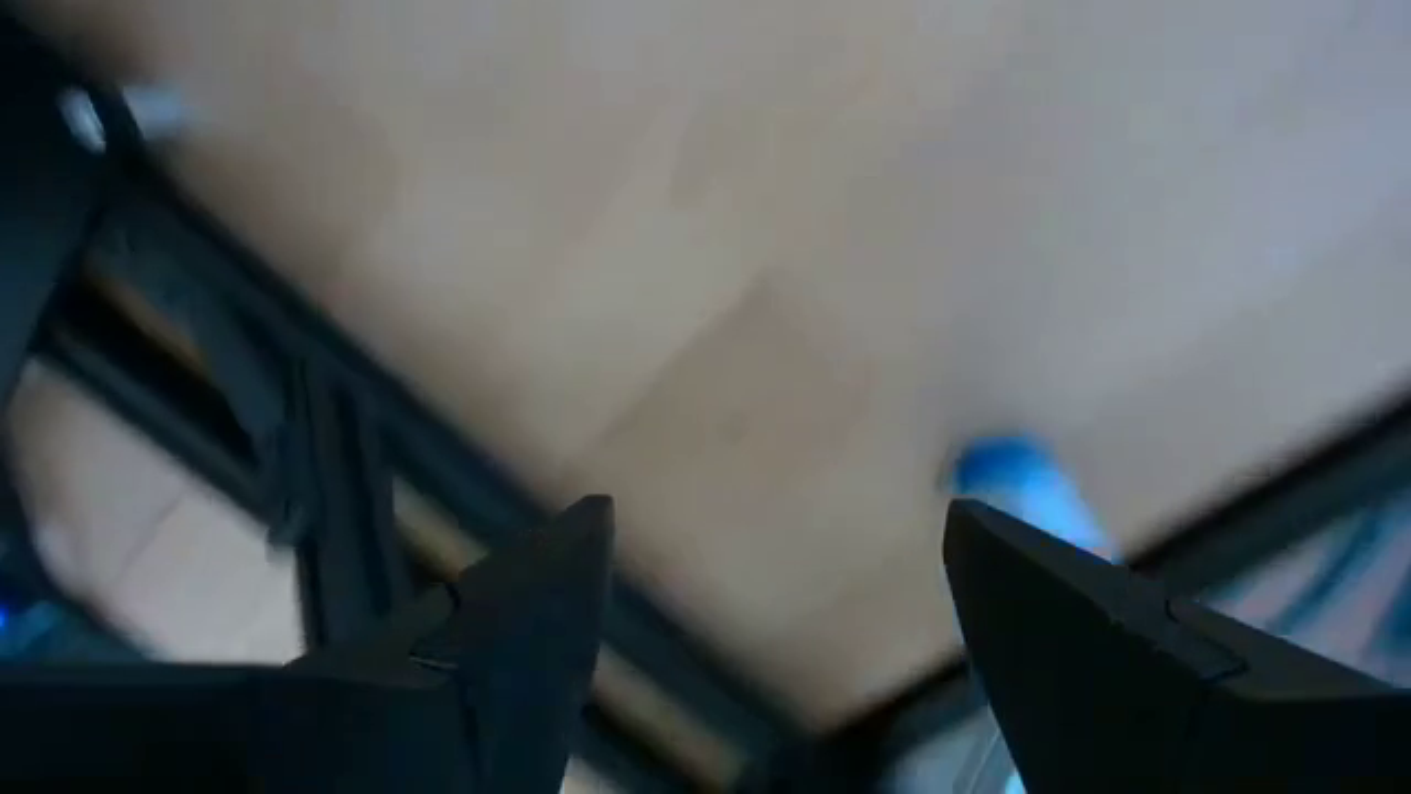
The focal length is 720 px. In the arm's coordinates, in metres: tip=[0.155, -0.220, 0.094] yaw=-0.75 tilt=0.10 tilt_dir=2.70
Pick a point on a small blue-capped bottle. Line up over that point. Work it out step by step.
Small blue-capped bottle: at (1015, 468)
Going straight down, the gripper lands at: (782, 335)
Error right in the picture: about 0.066 m
Error up in the picture: about -0.033 m
Picture right, in the arm's axes = (cos(yaw), sin(yaw)) = (cos(-0.75), sin(-0.75)) = (0.732, -0.682)
Picture up, in the arm's axes = (-sin(yaw), cos(yaw)) = (0.682, 0.732)
Move = error right * picture right + error up * picture up = 0.066 * (0.732, -0.682) + (-0.033) * (0.682, 0.732) = (0.026, -0.069) m
Target = tip + move = (0.155, -0.220) + (0.026, -0.069) = (0.181, -0.289) m
Length of the move = sqrt(0.026^2 + (-0.069)^2) = 0.074 m
Lined up before moving (within 0.02 m)? 0.074 >= 0.02, so no
